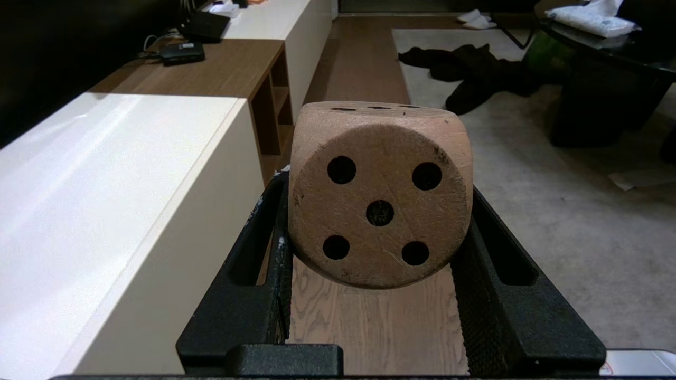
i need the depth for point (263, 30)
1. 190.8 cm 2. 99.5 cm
2
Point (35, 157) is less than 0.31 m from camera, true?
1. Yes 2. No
2
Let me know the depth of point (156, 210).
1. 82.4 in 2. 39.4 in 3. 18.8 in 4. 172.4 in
3
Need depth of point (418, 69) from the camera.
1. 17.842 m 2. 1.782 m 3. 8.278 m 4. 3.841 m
2
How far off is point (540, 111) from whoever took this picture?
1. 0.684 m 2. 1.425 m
2
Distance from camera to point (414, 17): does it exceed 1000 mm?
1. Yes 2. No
1
